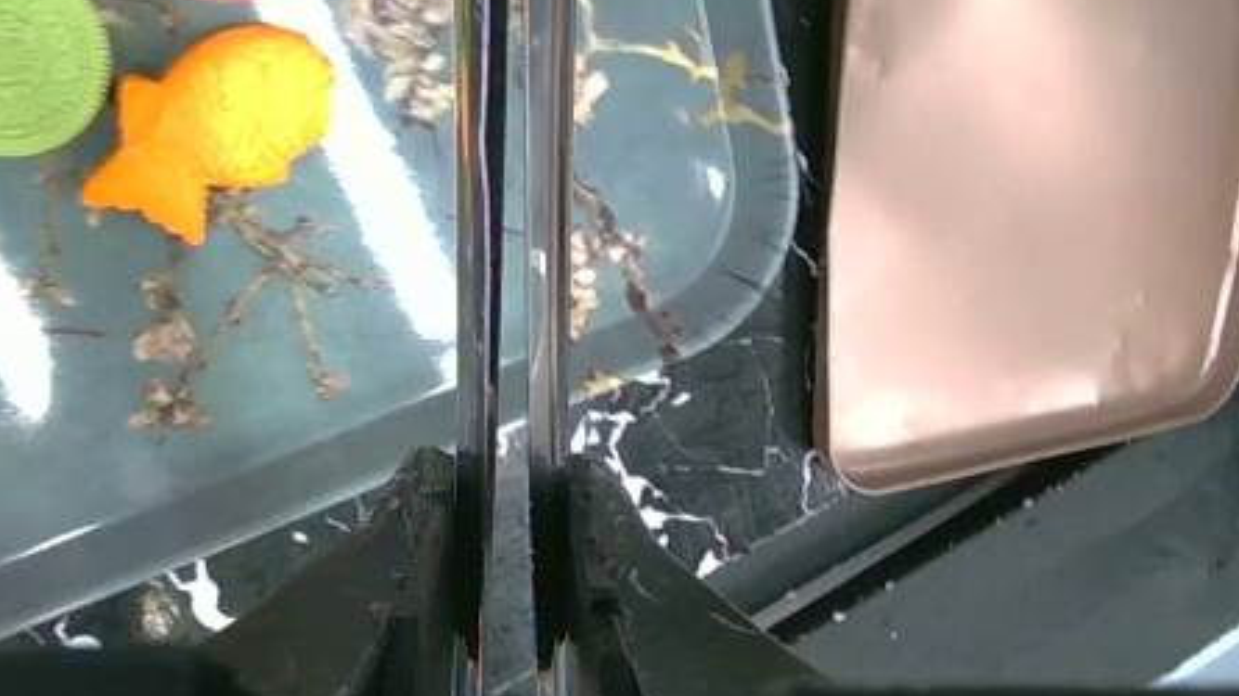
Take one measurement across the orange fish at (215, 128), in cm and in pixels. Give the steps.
Actual size ~ 5.2 cm
Opposite edges: (177, 234), (253, 25)
Size in the image = sqrt((253 - 177)**2 + (234 - 25)**2) = 222 px
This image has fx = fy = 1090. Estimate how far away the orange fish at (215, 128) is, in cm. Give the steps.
Depth = focal length * actual size / size in the image = 1090 * 5.2 / 222 = 25.5 cm
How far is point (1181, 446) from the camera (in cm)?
41.9
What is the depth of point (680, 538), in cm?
35.1
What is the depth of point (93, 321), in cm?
26.3
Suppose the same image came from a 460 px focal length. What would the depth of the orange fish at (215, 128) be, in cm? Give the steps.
Depth = focal length * actual size / size in the image = 460 * 5.2 / 222 = 10.8 cm
